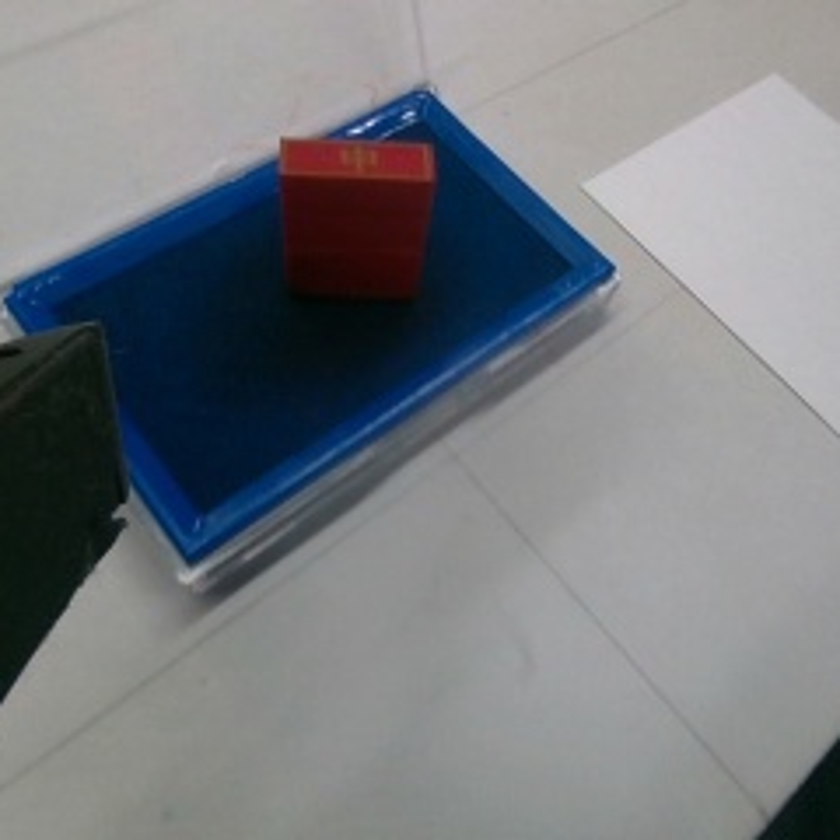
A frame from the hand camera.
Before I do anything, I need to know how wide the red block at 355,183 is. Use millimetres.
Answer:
~34 mm
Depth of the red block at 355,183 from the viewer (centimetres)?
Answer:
~17.3 cm
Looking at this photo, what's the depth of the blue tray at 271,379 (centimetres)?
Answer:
~18.0 cm
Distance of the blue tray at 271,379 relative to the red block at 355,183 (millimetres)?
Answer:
~49 mm
